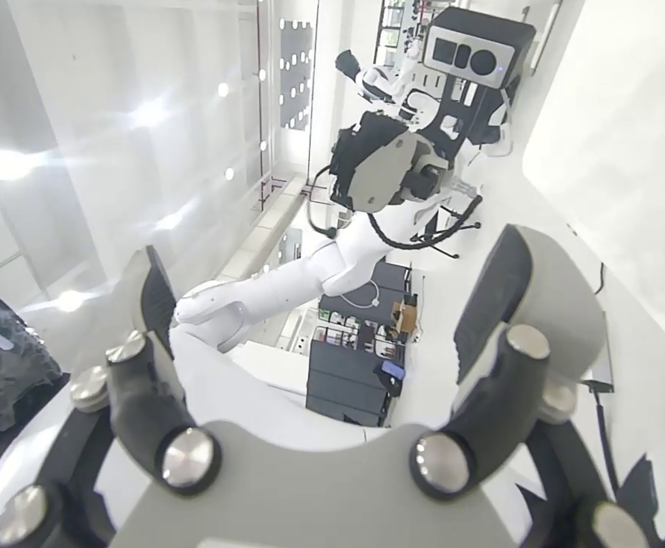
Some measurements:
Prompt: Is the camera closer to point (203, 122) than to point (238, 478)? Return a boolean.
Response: False

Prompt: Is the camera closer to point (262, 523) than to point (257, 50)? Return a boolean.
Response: True

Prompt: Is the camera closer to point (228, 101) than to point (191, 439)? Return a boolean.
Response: False

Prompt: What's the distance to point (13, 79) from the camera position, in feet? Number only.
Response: 9.9

